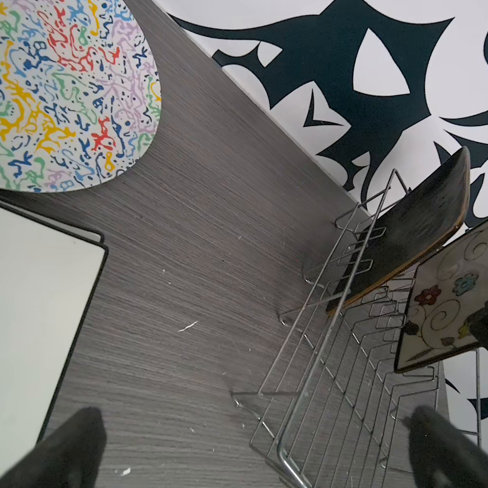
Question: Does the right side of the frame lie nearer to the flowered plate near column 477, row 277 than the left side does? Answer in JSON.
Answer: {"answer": "yes"}

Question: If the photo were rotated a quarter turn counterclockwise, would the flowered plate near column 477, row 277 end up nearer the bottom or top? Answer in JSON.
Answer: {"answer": "top"}

